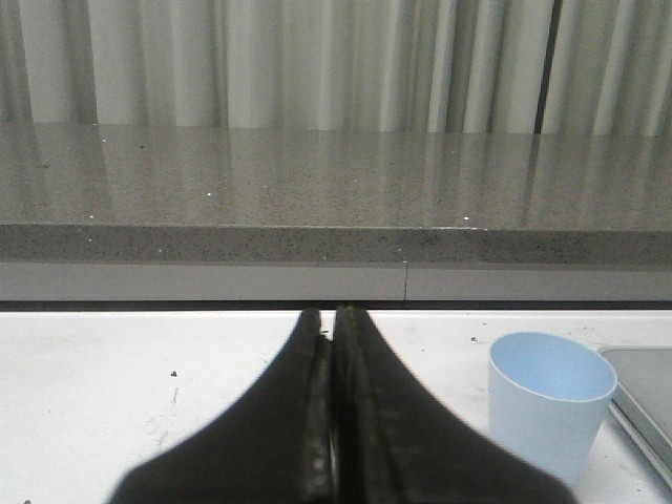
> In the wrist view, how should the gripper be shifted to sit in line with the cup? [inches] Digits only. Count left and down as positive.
[-6.0, +6.2]
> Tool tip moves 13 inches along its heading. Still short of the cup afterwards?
No
